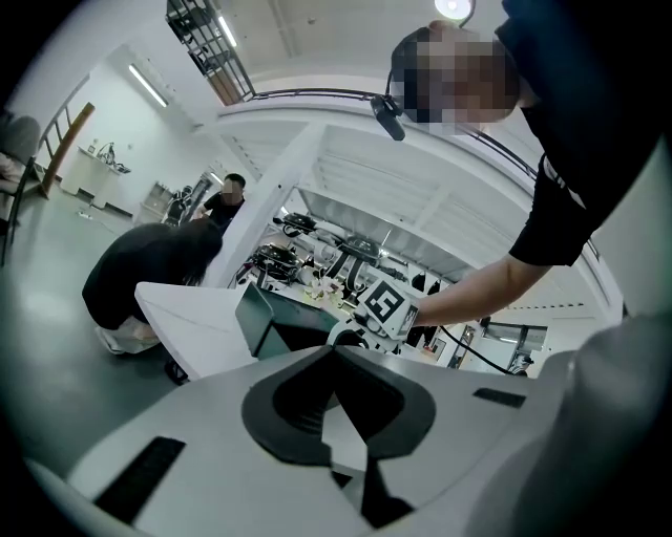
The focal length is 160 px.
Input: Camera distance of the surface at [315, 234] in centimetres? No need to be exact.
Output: 121 cm
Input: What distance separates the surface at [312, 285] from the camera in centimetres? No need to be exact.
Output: 61 cm
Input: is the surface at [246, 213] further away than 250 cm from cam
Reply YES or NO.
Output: NO
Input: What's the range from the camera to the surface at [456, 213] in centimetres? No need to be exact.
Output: 189 cm
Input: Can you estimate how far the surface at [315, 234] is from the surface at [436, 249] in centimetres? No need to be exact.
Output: 97 cm
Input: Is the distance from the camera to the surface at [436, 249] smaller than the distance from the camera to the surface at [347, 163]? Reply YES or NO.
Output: YES
